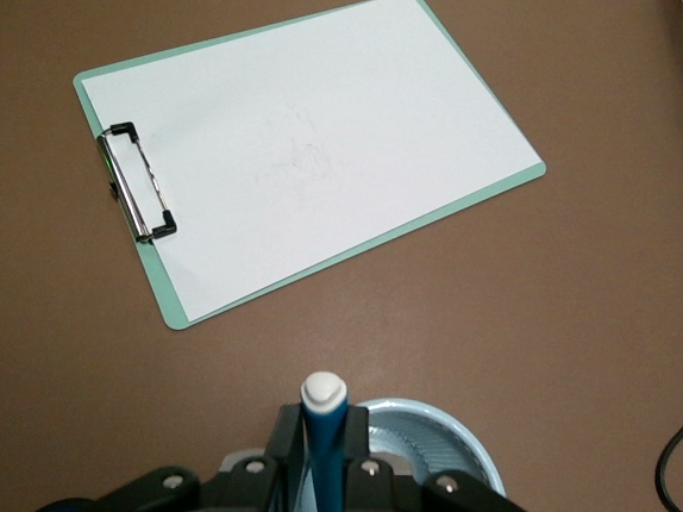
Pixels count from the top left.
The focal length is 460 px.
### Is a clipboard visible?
yes

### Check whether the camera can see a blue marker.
yes

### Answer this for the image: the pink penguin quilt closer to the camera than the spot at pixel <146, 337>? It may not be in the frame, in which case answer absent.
absent

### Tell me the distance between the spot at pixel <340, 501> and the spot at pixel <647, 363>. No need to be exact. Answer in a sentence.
The actual distance between the spot at pixel <340, 501> and the spot at pixel <647, 363> is close to 26 centimetres.

